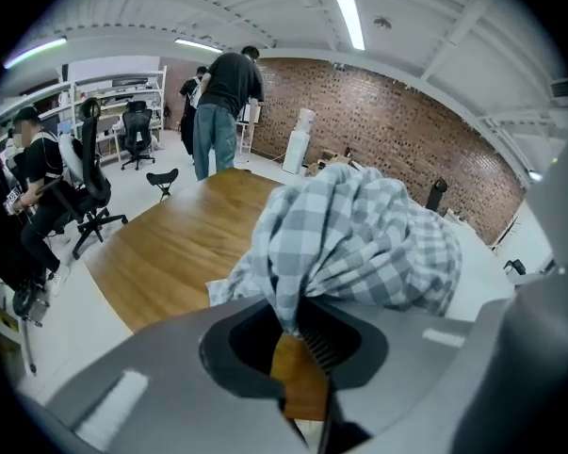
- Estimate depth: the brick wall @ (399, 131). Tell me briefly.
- 1.83 m, roughly.
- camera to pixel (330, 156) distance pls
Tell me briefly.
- Approximately 2.38 m.
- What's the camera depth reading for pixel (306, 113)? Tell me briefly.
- That's 2.16 m.
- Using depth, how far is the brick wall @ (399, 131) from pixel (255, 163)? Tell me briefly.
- About 2.90 m apart.
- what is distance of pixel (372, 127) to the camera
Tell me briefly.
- It's about 2.03 m away.
